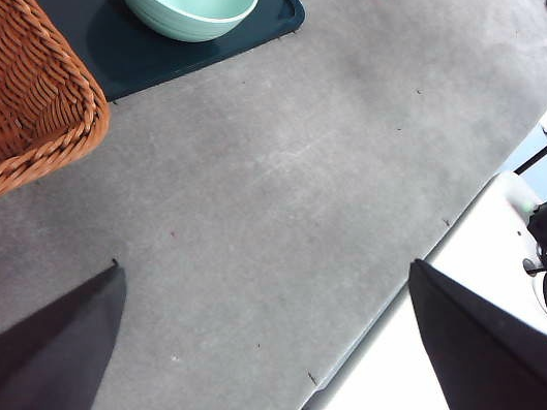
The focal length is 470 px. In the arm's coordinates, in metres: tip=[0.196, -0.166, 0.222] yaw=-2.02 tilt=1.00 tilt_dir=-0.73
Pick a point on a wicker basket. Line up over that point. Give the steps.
Wicker basket: at (19, 105)
Spot straight below the gripper: (133, 387)
Offset right in the image ~ -0.103 m
Offset up in the image ~ 0.156 m
Image right, in the arm's axes = (cos(yaw), sin(yaw)) = (cos(-2.02), sin(-2.02)) = (-0.434, -0.901)
Image up, in the arm's axes = (-sin(yaw), cos(yaw)) = (0.901, -0.434)
Move = offset right * image right + offset up * image up = -0.103 * (-0.434, -0.901) + 0.156 * (0.901, -0.434) = (0.185, 0.025) m
Goal = tip + move = (0.196, -0.166) + (0.185, 0.025) = (0.381, -0.141) m
Distance to move = sqrt(0.185**2 + 0.025**2) = 0.187 m
Already lined up (within 0.02 m)? 0.187 >= 0.02, so no
